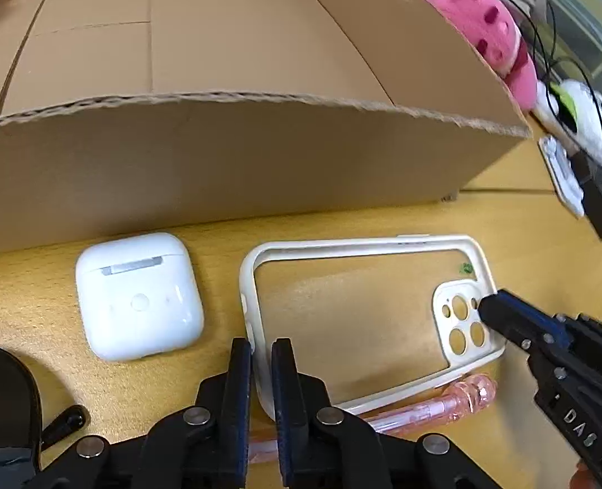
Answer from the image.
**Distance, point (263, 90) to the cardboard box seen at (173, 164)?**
The 3D distance between point (263, 90) and the cardboard box seen at (173, 164) comes to 12.3 centimetres.

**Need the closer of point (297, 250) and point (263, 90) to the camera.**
Of point (297, 250) and point (263, 90), the shallower in depth is point (297, 250).

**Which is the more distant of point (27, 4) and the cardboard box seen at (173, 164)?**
As for point (27, 4) and the cardboard box seen at (173, 164), the farther away is point (27, 4).

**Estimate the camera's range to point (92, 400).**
The camera is separated from point (92, 400) by 9.6 centimetres.

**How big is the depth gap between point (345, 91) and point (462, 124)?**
The camera's distance to point (345, 91) is greater than its distance to point (462, 124) by 10.7 centimetres.

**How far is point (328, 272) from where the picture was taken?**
Seen from the camera, point (328, 272) lies at a depth of 15.5 centimetres.

